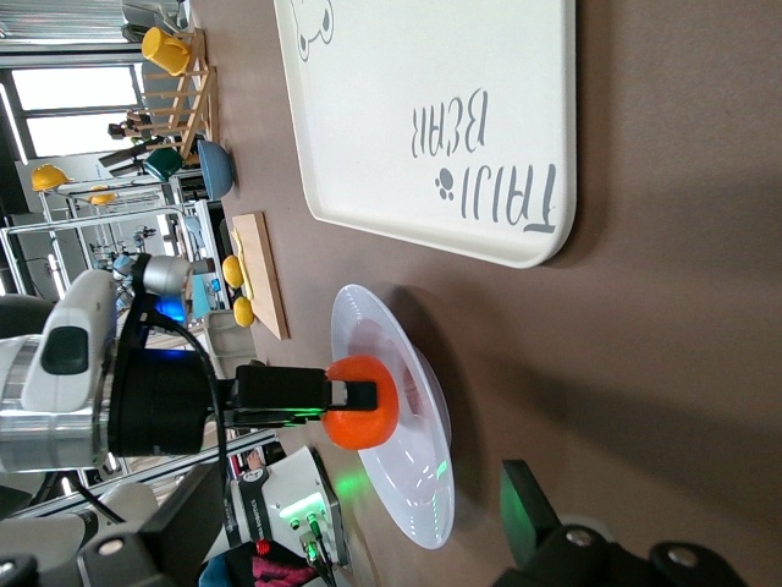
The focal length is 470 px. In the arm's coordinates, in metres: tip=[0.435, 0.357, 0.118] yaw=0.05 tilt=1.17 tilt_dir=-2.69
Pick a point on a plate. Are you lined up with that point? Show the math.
Plate: pixel (408, 470)
Where the gripper would land, going straight down: (607, 375)
Gap right in the picture ≈ -0.152 m
Gap up in the picture ≈ -0.201 m
Picture right, in the arm's axes = (cos(yaw), sin(yaw)) = (cos(0.05), sin(0.05)) = (0.999, 0.050)
Picture up, in the arm's axes = (-sin(yaw), cos(yaw)) = (-0.050, 0.999)
Move = gap right * picture right + gap up * picture up = -0.152 * (0.999, 0.050) + (-0.201) * (-0.050, 0.999) = (-0.142, -0.208) m
Target = tip + move = (0.435, 0.357) + (-0.142, -0.208) = (0.293, 0.149) m
Distance to move = sqrt((-0.142)^2 + (-0.208)^2) = 0.252 m
Lined up (within 0.02 m)? 0.252 >= 0.02, so no
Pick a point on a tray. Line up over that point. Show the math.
Tray: pixel (433, 109)
Where the gripper would land, going straight down: (607, 375)
Gap right in the picture ≈ -0.149 m
Gap up in the picture ≈ 0.096 m
Picture right, in the arm's axes = (cos(yaw), sin(yaw)) = (cos(0.05), sin(0.05)) = (0.999, 0.050)
Picture up, in the arm's axes = (-sin(yaw), cos(yaw)) = (-0.050, 0.999)
Move = gap right * picture right + gap up * picture up = -0.149 * (0.999, 0.050) + 0.096 * (-0.050, 0.999) = (-0.154, 0.088) m
Target = tip + move = (0.435, 0.357) + (-0.154, 0.088) = (0.281, 0.445) m
Distance to move = sqrt((-0.154)^2 + 0.088^2) = 0.177 m
Lined up before the move (within 0.02 m)? 0.177 >= 0.02, so no
